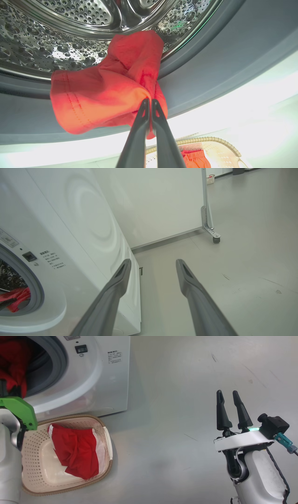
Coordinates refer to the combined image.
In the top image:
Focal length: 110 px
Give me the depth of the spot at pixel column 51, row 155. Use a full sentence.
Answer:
By my estimate, the spot at pixel column 51, row 155 is 14.0 cm from the camera.
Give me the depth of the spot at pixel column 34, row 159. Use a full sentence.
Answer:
By my estimate, the spot at pixel column 34, row 159 is 13.6 cm from the camera.
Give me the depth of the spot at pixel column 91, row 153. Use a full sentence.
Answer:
By my estimate, the spot at pixel column 91, row 153 is 16.1 cm from the camera.
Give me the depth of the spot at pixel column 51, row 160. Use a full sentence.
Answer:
By my estimate, the spot at pixel column 51, row 160 is 14.8 cm from the camera.
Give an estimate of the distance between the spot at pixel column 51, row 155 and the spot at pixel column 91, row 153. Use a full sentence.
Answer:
The Euclidean distance from the spot at pixel column 51, row 155 to the spot at pixel column 91, row 153 measures 4.9 cm.
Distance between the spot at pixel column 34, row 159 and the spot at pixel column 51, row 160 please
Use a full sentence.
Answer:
The distance of the spot at pixel column 34, row 159 from the spot at pixel column 51, row 160 is about 1.9 cm.
